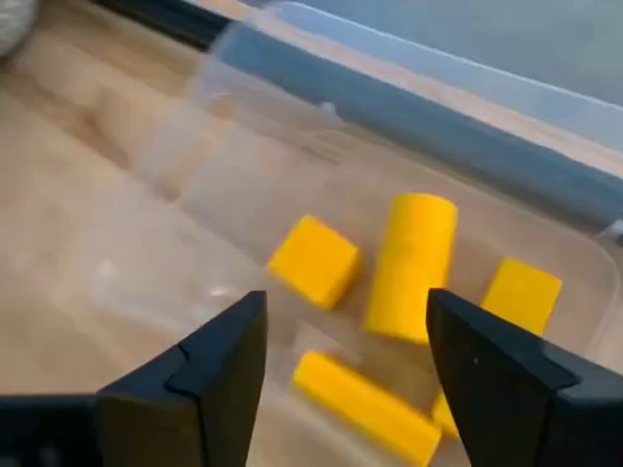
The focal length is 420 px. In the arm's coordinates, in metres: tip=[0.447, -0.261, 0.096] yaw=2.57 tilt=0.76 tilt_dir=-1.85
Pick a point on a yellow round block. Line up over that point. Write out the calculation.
Yellow round block: pixel (414, 252)
Going straight down, the gripper lands at: (390, 347)
Gap right in the picture ≈ 0.016 m
Gap up in the picture ≈ 0.035 m
Picture right, in the arm's axes = (cos(yaw), sin(yaw)) = (cos(2.57), sin(2.57)) = (-0.841, 0.541)
Picture up, in the arm's axes = (-sin(yaw), cos(yaw)) = (-0.541, -0.841)
Move = gap right * picture right + gap up * picture up = 0.016 * (-0.841, 0.541) + 0.035 * (-0.541, -0.841) = (-0.032, -0.021) m
New position = tip + move = (0.447, -0.261) + (-0.032, -0.021) = (0.415, -0.282) m
Length of the move = sqrt((-0.032)^2 + (-0.021)^2) = 0.038 m
Lined up already (within 0.02 m)? 0.038 >= 0.02, so no
